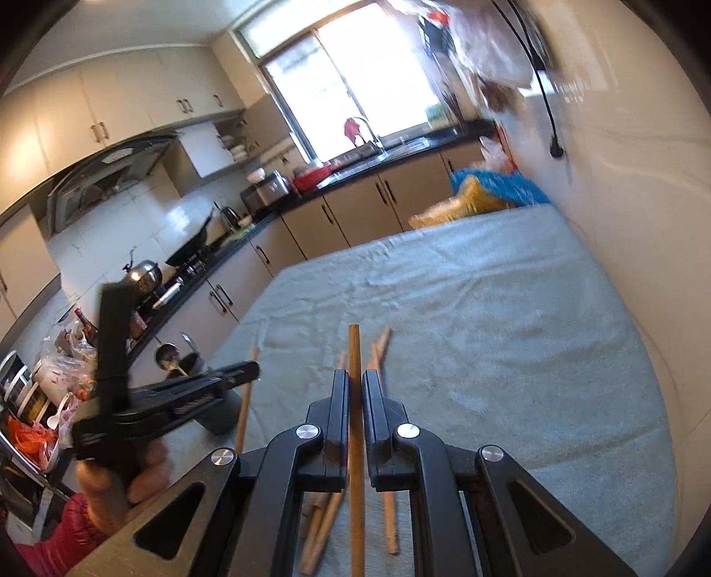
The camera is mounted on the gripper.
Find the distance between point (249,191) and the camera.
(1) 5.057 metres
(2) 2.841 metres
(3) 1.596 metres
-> (3)
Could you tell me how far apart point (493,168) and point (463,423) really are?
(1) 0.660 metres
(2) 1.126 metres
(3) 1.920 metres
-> (2)
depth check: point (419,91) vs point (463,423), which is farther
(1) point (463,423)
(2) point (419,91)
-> (2)
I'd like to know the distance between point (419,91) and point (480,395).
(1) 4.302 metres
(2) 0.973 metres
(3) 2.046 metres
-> (3)
